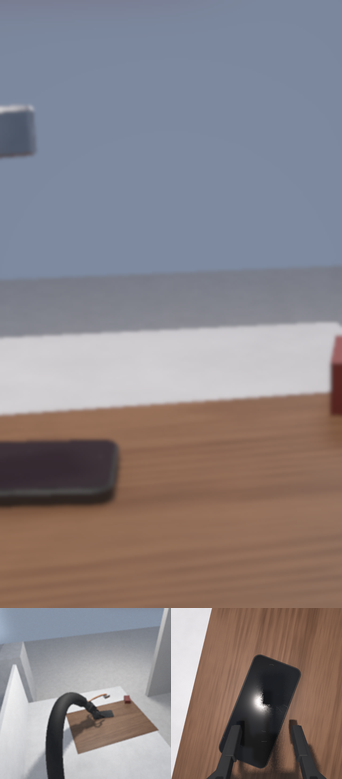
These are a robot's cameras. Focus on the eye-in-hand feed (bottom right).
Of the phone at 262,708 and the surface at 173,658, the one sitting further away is the surface at 173,658.
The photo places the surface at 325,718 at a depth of 15.0 cm.
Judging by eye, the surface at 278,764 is 15.5 cm from the camera.
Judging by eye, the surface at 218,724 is 16.7 cm from the camera.
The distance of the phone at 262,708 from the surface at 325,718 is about 9.6 cm.
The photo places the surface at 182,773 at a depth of 17.0 cm.
